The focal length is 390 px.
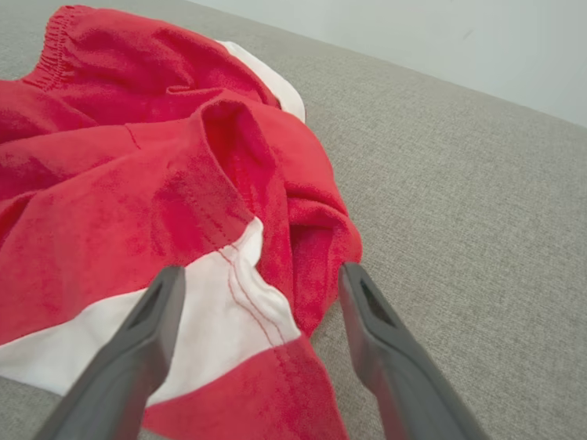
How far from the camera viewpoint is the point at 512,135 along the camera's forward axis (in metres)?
0.299

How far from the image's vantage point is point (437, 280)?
0.187 metres

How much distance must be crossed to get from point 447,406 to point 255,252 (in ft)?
0.248

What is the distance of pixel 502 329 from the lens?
0.559ft

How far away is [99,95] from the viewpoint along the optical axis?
21.1cm

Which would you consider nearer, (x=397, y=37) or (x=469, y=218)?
(x=469, y=218)

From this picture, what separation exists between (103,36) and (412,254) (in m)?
0.191

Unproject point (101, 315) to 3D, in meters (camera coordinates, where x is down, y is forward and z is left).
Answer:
(0.033, 0.127, 0.067)

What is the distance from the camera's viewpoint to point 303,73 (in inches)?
13.39

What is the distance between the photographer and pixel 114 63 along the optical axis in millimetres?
206

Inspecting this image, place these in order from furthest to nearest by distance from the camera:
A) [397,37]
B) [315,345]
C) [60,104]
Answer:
[397,37] → [60,104] → [315,345]

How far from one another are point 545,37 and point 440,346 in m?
0.476

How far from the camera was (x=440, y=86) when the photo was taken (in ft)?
1.191

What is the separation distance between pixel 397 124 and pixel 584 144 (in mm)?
148

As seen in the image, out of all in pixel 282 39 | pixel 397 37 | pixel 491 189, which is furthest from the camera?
pixel 397 37

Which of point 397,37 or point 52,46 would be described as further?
point 397,37

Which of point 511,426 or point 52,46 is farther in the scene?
point 52,46

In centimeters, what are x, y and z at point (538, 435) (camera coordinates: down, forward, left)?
(8.2, 13.9, -9.4)

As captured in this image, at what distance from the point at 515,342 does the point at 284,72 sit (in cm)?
26.8

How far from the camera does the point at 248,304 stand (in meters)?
0.122

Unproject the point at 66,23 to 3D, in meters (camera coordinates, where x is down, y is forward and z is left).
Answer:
(-0.104, 0.208, 0.120)

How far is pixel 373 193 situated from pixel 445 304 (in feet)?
0.253

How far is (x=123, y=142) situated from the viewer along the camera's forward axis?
16.6cm
